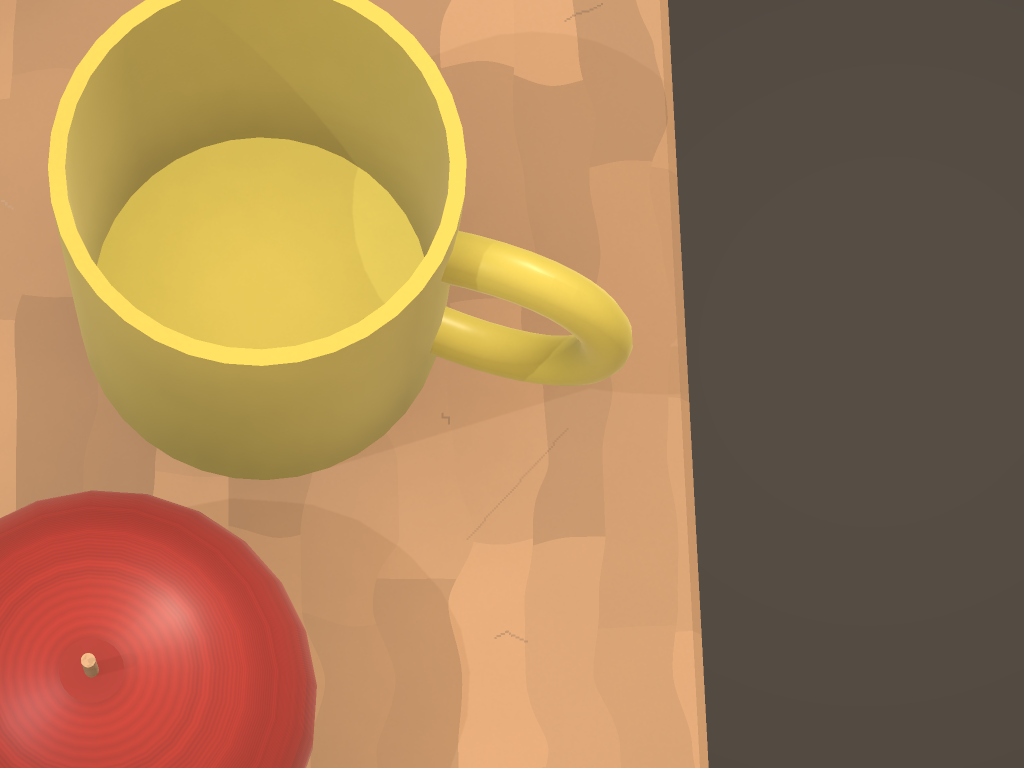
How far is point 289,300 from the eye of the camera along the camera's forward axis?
0.663 m

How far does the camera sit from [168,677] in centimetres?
57.4

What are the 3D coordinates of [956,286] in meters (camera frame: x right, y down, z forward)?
(0.190, -0.042, 1.405)

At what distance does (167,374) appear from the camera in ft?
1.944

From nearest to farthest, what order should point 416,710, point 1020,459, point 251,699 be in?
1. point 251,699
2. point 416,710
3. point 1020,459

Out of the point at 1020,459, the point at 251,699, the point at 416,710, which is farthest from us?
the point at 1020,459

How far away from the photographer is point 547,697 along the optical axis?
0.650m

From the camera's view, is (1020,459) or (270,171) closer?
(270,171)

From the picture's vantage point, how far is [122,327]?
58.0cm

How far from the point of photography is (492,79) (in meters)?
0.682

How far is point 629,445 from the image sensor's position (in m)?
0.664

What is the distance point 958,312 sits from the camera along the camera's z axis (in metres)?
1.402

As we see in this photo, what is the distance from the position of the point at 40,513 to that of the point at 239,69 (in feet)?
0.321

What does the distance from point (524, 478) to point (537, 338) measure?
0.036 m

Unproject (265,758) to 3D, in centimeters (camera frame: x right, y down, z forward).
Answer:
(-4.4, 6.7, 58.5)

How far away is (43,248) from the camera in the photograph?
2.187ft

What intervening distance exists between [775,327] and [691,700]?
2.467 feet

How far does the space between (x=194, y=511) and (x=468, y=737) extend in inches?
3.12

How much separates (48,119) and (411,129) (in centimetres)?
9.3

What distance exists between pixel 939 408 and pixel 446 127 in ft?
2.719

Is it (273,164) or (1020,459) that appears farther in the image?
(1020,459)

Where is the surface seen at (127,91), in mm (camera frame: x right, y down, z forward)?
(-72, -55, 612)
